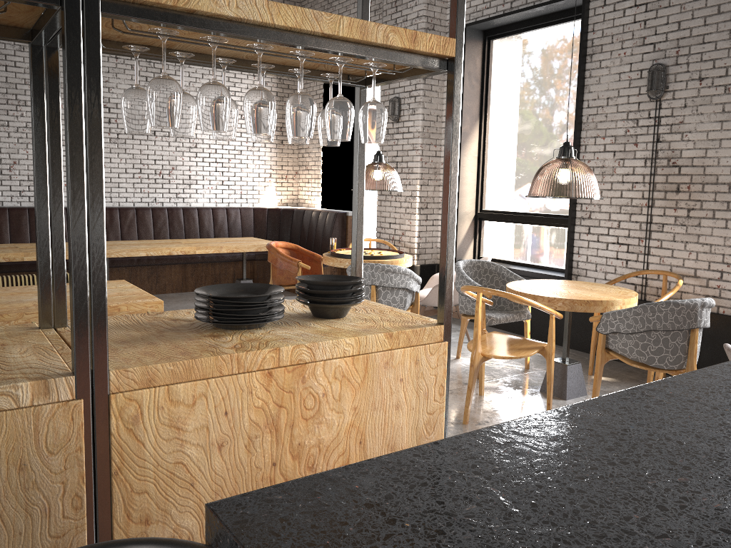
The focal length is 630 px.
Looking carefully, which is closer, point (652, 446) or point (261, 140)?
point (652, 446)

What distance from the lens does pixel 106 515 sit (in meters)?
1.66

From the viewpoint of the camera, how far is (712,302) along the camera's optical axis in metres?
3.83

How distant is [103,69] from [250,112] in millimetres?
7809

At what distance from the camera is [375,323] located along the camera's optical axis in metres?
2.26

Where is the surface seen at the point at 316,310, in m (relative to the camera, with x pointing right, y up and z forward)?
(-0.18, -0.18, 2.31)

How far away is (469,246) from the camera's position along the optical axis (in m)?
7.48

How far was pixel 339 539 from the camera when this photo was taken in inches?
31.9

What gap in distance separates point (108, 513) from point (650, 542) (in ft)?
4.51

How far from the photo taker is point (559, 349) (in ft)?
20.0

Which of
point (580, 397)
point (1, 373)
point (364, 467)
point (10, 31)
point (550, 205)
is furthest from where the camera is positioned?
point (550, 205)

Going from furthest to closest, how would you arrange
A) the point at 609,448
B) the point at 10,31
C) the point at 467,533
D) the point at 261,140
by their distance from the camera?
the point at 261,140 > the point at 10,31 > the point at 609,448 > the point at 467,533

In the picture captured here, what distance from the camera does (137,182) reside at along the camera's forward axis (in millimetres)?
9118

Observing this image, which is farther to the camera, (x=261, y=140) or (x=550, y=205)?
(x=550, y=205)

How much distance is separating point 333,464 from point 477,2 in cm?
622

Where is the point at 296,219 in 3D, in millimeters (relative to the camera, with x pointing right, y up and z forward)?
(-1044, 632, 9595)

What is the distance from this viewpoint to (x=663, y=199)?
5.36 meters

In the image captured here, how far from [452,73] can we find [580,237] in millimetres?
4273

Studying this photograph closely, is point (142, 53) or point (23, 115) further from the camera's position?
point (23, 115)

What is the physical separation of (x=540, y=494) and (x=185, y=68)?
9.43 m

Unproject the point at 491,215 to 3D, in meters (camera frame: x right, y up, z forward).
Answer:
(1.45, 0.53, 7.28)

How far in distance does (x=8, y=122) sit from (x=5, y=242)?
1608 millimetres

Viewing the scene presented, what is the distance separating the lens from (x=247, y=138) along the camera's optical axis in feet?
32.8
